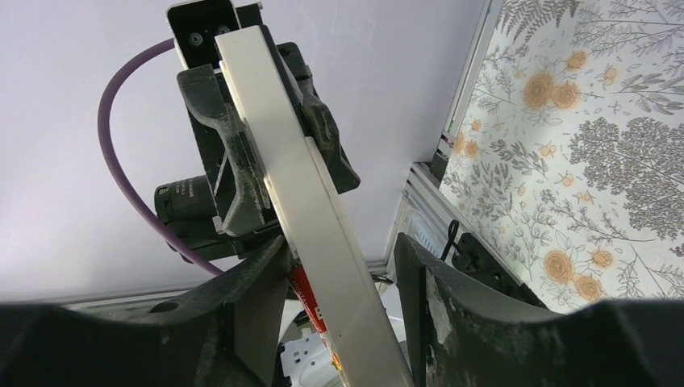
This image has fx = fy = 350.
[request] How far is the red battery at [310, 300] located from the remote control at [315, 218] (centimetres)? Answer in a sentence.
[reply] It's about 3.2 cm.
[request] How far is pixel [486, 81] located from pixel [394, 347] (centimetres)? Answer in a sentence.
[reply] It's about 50.2 cm.
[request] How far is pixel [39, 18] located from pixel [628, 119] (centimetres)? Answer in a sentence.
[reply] It's about 67.9 cm.
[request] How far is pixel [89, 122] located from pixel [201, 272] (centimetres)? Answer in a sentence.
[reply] It's about 35.9 cm.
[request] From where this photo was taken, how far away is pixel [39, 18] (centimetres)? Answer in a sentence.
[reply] The depth is 42.7 cm.
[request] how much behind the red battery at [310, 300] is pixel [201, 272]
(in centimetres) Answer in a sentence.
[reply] Pixel [201, 272] is farther by 60.6 cm.
